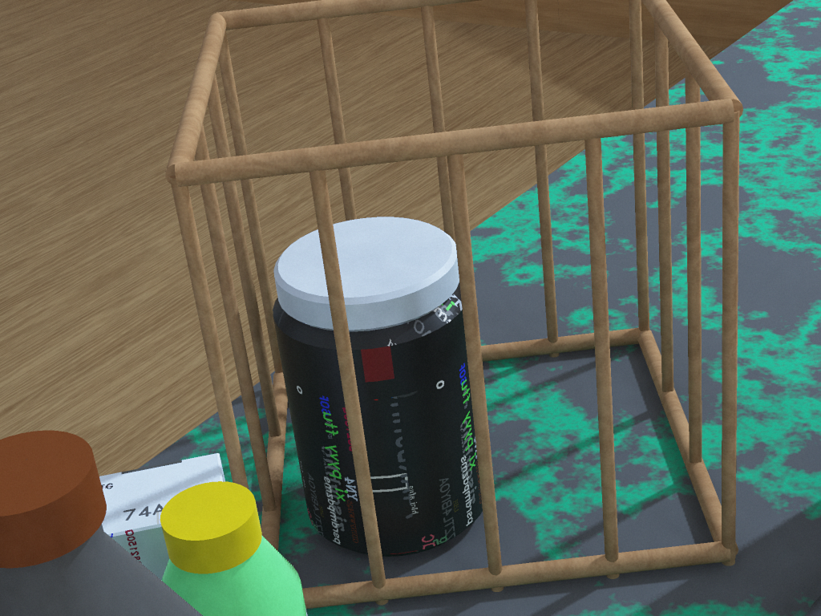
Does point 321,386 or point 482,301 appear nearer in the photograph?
point 321,386

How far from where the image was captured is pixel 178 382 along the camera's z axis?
8.214 ft

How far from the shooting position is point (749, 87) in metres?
1.009

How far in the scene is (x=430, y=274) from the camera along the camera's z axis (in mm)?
531

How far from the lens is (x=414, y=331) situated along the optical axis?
1.739 feet

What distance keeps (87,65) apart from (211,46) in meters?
3.815

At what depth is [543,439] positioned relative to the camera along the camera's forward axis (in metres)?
0.646

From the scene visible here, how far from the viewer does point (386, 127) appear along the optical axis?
3506 mm

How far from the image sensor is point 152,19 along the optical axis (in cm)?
459.0

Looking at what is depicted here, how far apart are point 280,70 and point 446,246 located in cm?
351.8

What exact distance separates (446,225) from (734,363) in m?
0.200

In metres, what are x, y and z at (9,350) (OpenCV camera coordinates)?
(-0.781, 0.083, 2.679)

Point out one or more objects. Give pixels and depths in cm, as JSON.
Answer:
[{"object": "jar", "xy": [391, 383], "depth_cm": 53.4}]

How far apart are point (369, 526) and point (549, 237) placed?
202 millimetres

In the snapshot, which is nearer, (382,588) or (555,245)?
(382,588)

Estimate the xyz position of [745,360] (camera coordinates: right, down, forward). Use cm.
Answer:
(16.7, 2.6, 68.7)

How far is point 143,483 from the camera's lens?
1.604ft

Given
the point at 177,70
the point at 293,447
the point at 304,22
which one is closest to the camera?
the point at 293,447
